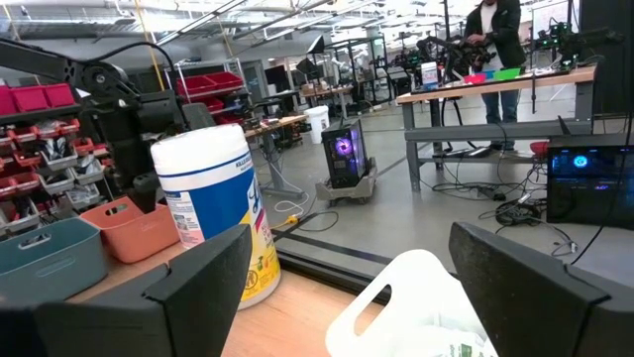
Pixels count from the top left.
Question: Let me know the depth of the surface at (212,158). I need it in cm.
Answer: 32.1 cm

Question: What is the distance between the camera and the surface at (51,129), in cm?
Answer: 154.8 cm

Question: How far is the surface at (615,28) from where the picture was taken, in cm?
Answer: 222.6 cm

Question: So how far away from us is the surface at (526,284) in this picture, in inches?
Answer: 2.8 in

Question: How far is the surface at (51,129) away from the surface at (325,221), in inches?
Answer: 66.8 in

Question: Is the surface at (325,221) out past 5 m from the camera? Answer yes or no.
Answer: no

